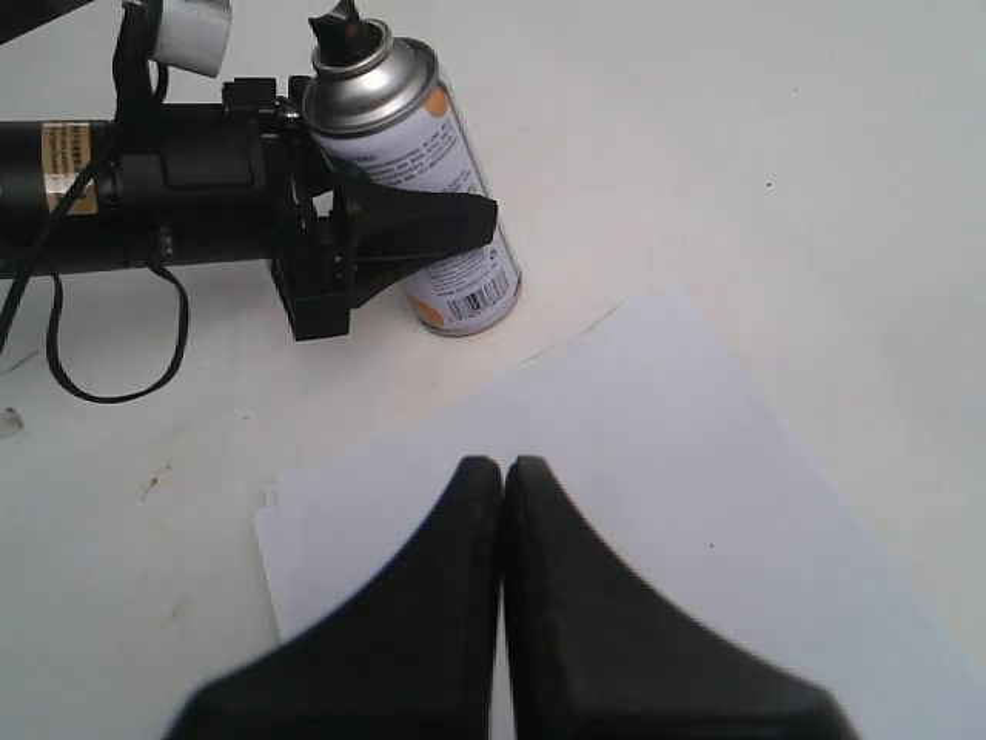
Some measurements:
> How much reach is still needed along the approach axis to get level with the spray can? Measure in inches. Return JSON.
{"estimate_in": 7}
> left or right of the jaws: the spray can
Return JSON.
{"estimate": "left"}
> Give the up/down error between the gripper's forward axis and the spray can, measured in the wrist camera view. Measure in inches. Return JSON. Use signs: + is down.
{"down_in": -2}
